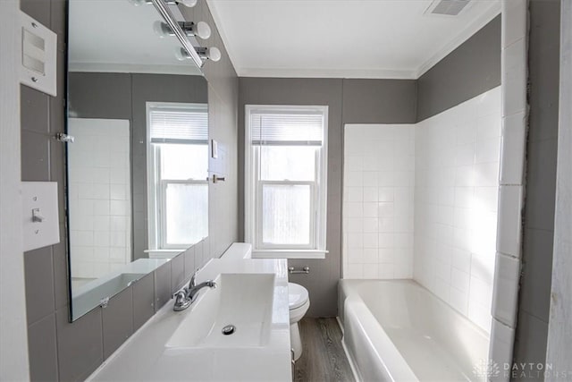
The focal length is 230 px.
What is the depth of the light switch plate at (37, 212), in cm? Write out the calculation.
Endpoints: (38, 181), (41, 248)
Physical size ~ 14.2 cm
Size in pixels = sqrt((41 - 38)**2 + (248 - 181)**2) = 67 px
Distance from the camera = focal length * physical size / size in pixels = 230 * 14.2 / 67 = 48.7 cm
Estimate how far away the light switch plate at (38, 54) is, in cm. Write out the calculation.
Endpoints: (20, 11), (55, 96)
Physical size ~ 19.6 cm
Size in pixels = sqrt((55 - 20)**2 + (96 - 11)**2) = 92 px
Distance from the camera = focal length * physical size / size in pixels = 230 * 19.6 / 92 = 49.0 cm
